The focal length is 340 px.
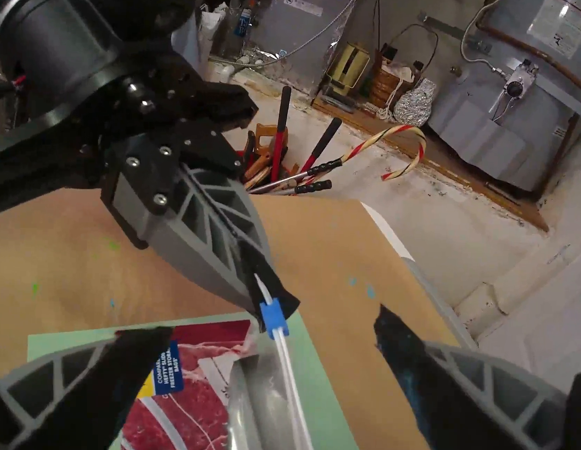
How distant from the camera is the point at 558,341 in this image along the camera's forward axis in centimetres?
109.9

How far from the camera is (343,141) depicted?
1269 millimetres

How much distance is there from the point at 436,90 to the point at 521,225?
0.72m

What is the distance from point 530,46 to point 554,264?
2.759 feet

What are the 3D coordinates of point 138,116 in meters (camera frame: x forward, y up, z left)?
(0.140, 0.047, 0.065)

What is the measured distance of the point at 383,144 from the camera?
128.0cm

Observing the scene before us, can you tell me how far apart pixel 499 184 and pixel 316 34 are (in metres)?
0.99

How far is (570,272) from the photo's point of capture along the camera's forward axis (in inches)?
46.63

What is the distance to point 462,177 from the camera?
4.329 feet

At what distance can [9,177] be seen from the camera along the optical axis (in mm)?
117

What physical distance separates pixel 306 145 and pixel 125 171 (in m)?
1.22

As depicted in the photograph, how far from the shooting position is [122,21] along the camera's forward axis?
0.431 feet

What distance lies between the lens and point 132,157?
13.4cm

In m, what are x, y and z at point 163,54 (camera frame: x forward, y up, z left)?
(0.154, 0.082, 0.060)

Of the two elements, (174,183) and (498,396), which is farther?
(174,183)

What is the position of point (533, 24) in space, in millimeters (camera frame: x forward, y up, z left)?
(1104, 741, -895)

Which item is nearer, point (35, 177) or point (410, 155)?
point (35, 177)

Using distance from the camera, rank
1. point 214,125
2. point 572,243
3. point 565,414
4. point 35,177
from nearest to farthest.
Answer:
point 565,414, point 35,177, point 214,125, point 572,243

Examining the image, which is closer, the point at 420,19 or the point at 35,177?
the point at 35,177

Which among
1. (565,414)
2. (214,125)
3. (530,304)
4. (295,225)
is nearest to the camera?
(565,414)

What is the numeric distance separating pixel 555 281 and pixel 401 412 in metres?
1.36

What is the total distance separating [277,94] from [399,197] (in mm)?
627

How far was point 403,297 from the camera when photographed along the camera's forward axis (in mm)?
381
